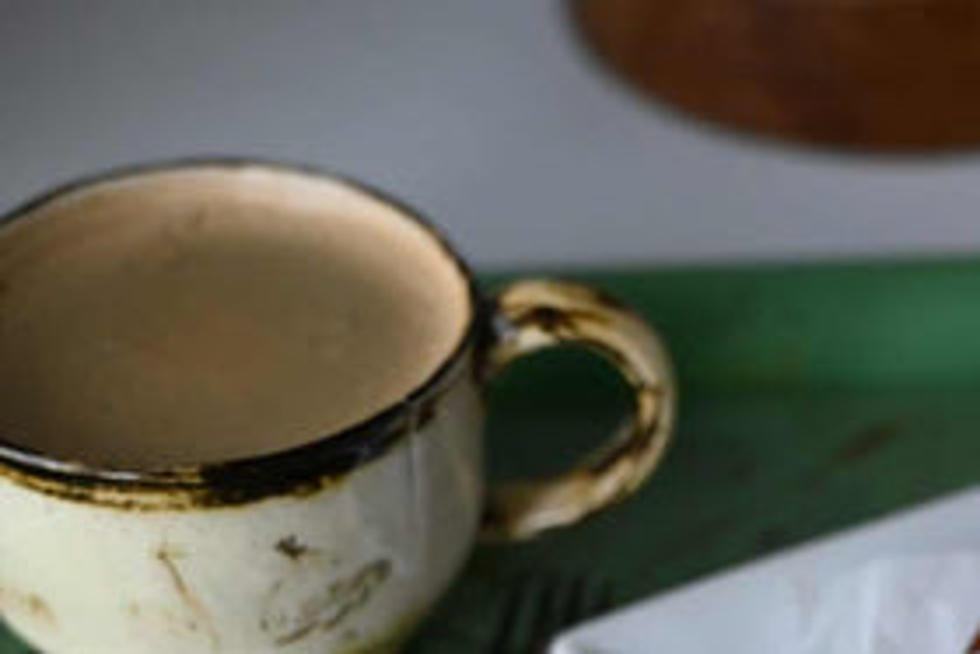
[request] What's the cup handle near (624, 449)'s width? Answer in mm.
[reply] 31mm
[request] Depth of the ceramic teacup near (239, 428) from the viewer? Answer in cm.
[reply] 50.7cm
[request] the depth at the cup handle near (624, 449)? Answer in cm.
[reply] 54.9cm
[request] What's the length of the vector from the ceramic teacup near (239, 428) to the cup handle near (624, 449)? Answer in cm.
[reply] 7.0cm
